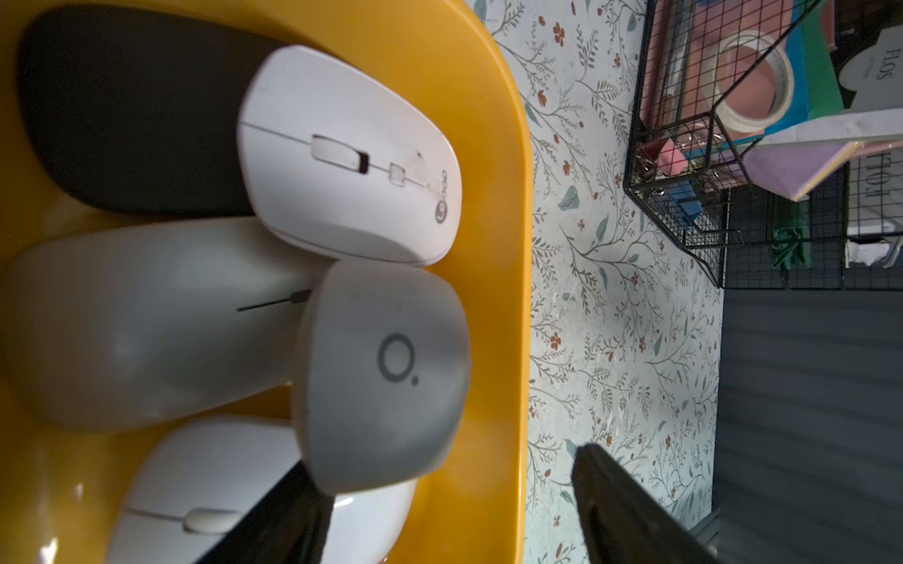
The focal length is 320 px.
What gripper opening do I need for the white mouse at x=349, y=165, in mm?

55

